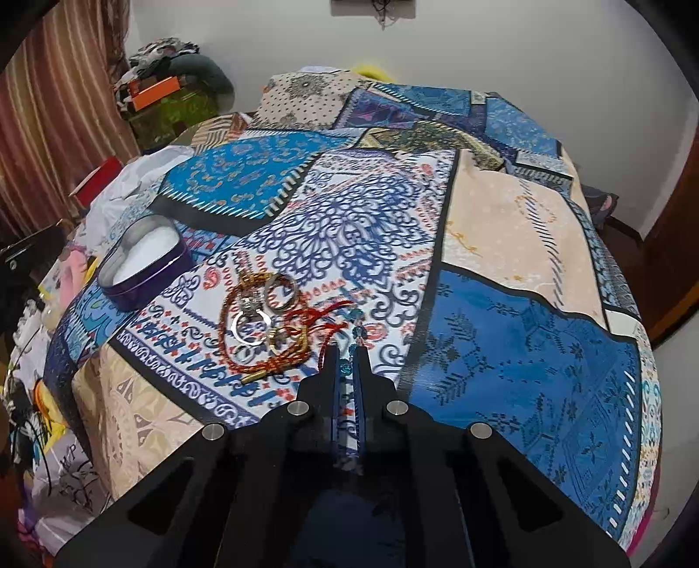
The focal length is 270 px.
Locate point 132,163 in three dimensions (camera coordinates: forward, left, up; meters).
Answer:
(0.685, 0.757, 0.460)

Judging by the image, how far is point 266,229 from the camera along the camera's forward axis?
18.5 cm

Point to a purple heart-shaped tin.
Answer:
(144, 266)

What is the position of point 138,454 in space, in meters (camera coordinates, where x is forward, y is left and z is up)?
(0.080, 0.093, -0.076)

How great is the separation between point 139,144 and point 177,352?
1941 mm

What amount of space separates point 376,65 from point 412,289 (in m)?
1.459

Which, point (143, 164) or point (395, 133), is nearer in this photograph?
point (395, 133)

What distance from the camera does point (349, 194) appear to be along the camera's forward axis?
196 mm

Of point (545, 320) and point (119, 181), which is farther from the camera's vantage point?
point (119, 181)

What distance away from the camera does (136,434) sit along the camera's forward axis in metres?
0.087

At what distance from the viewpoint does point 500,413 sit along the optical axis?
0.314ft

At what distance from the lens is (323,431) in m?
0.070

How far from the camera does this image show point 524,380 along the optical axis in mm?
109

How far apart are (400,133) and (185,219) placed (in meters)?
0.353

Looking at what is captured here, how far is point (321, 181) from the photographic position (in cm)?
28.4

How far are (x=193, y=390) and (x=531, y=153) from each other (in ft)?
2.212

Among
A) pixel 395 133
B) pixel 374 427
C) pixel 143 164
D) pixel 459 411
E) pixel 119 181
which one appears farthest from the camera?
pixel 143 164

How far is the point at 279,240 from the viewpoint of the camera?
176mm
